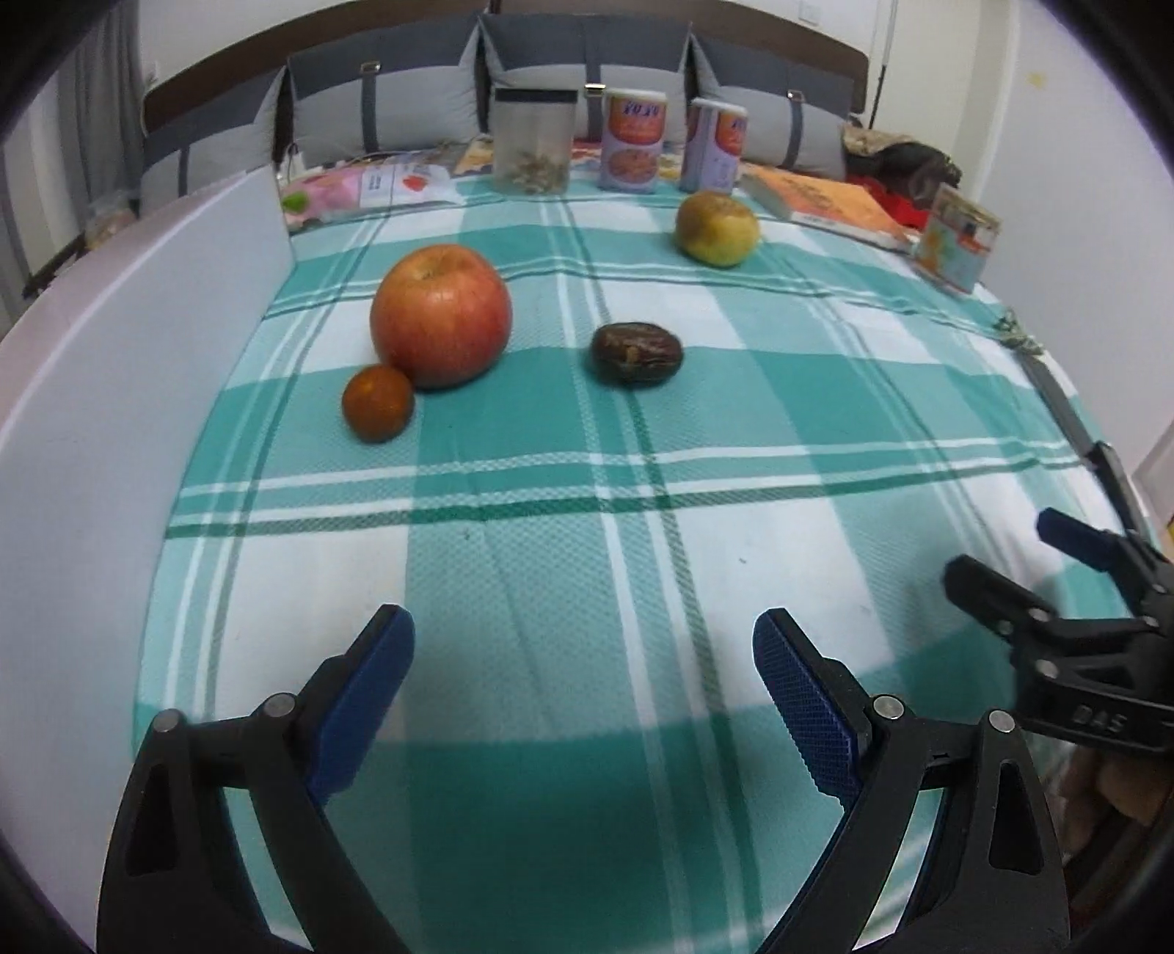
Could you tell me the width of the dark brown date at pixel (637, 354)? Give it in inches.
1.6
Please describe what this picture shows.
Several pieces of fruit and some food containers rest on a checked cloth in front of a row of cushions, with gripper jaws visible in the foreground.
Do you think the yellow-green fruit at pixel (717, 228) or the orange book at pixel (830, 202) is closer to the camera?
yellow-green fruit
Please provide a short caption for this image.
Gripper facing fruit on a checked cloth
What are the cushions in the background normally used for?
They are normally used to support a person's back or head comfortably.
